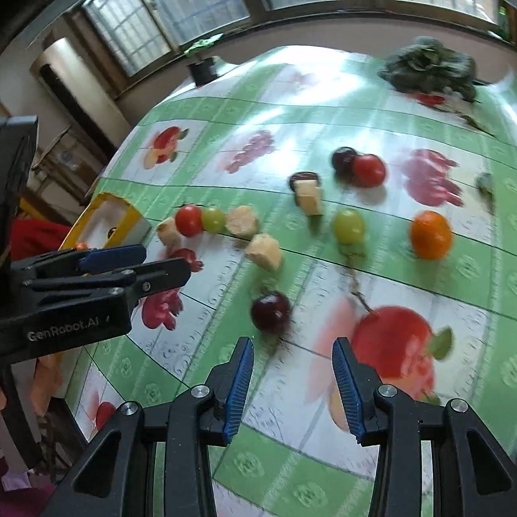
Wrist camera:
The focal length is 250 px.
I need the width of the dark brown round fruit @ (x=272, y=309). ~0.027 metres
Which is farther away in this picture, the tomato @ (x=188, y=216) or the dark brown round fruit @ (x=272, y=309)? the tomato
So how far is the tomato @ (x=188, y=216) from the dark brown round fruit @ (x=272, y=309)? ~0.135 metres
